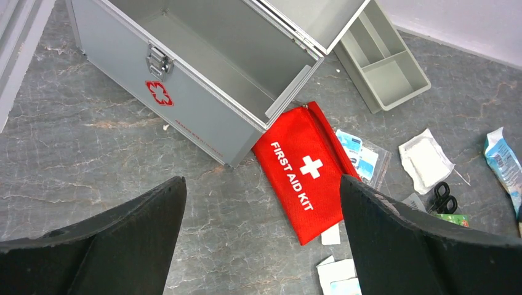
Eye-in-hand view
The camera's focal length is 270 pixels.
What distance is the red pouch from the robot's fingertips? Answer: around 26.8 cm
Operator question: is the white gauze packet to the gripper's left in this view? (yes/no) Answer: no
how far in front of the tool tip is the white gauze packet, along the approach Answer: around 19.8 cm
